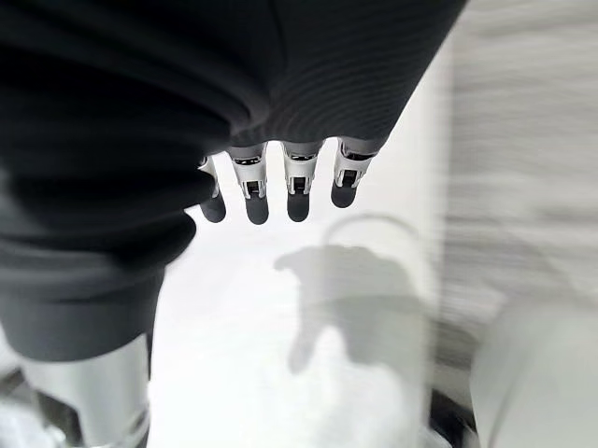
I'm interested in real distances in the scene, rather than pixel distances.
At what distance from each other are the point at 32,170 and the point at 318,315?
0.276 meters

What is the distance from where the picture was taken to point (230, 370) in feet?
1.111

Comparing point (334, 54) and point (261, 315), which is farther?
point (261, 315)

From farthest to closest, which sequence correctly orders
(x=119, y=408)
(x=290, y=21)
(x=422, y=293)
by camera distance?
(x=422, y=293) → (x=119, y=408) → (x=290, y=21)

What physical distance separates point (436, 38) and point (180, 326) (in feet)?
1.285

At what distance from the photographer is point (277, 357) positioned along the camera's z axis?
312mm

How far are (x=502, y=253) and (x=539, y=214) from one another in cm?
4.5

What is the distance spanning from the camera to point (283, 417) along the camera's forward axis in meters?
0.303

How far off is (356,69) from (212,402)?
14.75 inches

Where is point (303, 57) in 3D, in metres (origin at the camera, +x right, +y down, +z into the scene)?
(0.004, -0.038, 0.063)

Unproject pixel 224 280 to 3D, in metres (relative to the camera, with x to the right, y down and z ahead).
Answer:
(-0.073, 0.051, 0.354)

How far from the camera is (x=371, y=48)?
0.206 ft

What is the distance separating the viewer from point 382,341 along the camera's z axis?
271mm

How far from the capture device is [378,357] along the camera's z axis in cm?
27.1

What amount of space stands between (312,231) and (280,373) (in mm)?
152

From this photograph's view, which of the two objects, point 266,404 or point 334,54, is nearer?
point 334,54

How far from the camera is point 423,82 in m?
0.272

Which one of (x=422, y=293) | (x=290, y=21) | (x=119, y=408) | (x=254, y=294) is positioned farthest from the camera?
(x=254, y=294)

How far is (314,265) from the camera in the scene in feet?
0.994

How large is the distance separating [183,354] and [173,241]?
1.156ft

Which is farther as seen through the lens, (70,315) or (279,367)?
(279,367)

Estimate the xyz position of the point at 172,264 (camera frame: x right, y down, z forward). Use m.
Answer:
(-0.151, 0.035, 0.396)

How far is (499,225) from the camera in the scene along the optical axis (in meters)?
0.275
